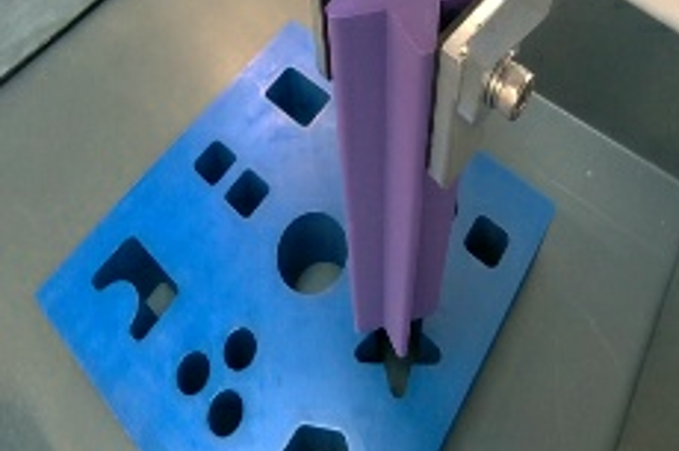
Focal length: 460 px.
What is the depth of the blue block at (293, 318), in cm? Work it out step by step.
Physical size ≈ 22.7 cm
Edges: (124, 201), (451, 428)
Size in pixels = √((451 − 124)² + (428 − 201)²) = 398 px
Depth = focal length × physical size ÷ size in pixels = 460 × 22.7 ÷ 398 = 26.2 cm
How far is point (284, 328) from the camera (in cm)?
25.6
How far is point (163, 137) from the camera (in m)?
0.39
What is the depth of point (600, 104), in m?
0.36
